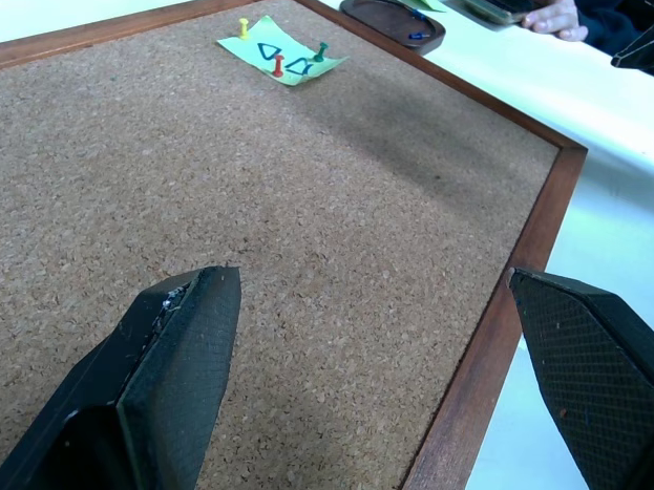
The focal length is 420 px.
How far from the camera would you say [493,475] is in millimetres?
144

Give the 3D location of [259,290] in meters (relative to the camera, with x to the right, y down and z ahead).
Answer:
(-0.027, 0.018, 0.164)

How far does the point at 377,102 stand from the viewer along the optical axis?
282 mm

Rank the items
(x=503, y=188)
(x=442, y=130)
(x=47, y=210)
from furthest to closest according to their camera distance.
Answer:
(x=442, y=130) > (x=503, y=188) > (x=47, y=210)

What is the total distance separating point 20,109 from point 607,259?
325 millimetres

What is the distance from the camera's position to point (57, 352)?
131 millimetres

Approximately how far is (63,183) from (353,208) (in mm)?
129

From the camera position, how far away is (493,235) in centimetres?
22.2

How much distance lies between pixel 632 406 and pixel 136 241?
0.16 meters

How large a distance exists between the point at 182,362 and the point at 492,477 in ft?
0.43

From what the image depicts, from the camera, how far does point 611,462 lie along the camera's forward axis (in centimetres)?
6.5

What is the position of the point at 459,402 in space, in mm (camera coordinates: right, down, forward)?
(50, 59, 154)

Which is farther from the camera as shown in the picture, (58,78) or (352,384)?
(58,78)

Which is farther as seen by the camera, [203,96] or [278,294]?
[203,96]

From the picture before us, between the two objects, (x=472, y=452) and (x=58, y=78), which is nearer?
(x=472, y=452)

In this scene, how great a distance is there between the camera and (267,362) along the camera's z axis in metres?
0.14

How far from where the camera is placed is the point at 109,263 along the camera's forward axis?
15.6 cm

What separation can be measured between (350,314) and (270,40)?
0.23 metres

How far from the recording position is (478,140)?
28.3cm

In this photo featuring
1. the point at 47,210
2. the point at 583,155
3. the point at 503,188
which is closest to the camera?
the point at 47,210

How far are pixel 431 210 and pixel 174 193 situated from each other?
13.0 cm

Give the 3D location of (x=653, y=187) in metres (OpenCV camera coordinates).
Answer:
(0.257, -0.046, 0.322)

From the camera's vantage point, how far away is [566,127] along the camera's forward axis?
0.35m
